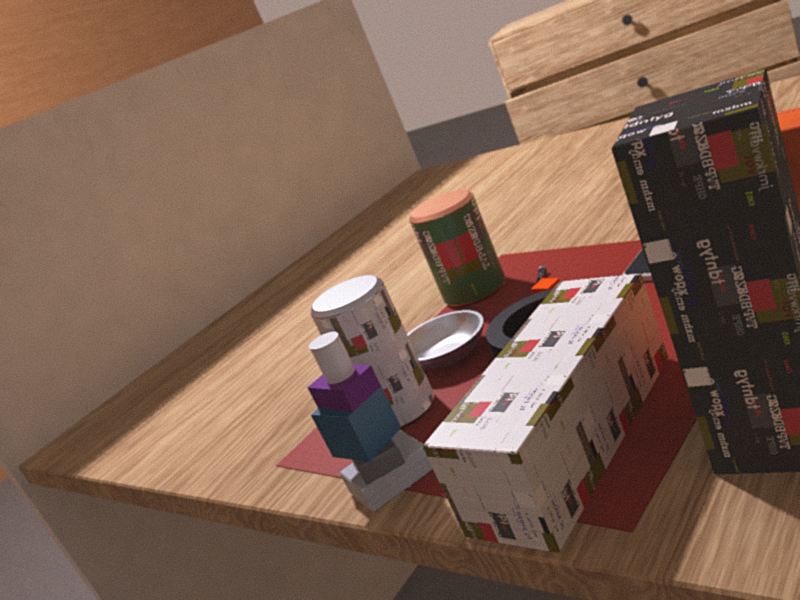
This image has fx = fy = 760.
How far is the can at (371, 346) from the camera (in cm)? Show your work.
Actual span ≈ 13.2 cm
Edge pixels: (340, 284), (410, 424)
Span in pixels = sqrt((410 - 340)^2 + (424 - 284)^2) = 157 px
Depth = focal length * actual span / span in pixels = 760 * 13.2 / 157 = 63.9 cm
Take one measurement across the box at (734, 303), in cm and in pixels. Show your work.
Actual span ≈ 21.9 cm
Edge pixels: (684, 92), (774, 472)
Span in pixels = sqrt((774 - 684)^2 + (472 - 92)^2) = 391 px
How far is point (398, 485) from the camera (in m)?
0.558
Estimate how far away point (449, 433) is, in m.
0.462
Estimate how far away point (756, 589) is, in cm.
37.0
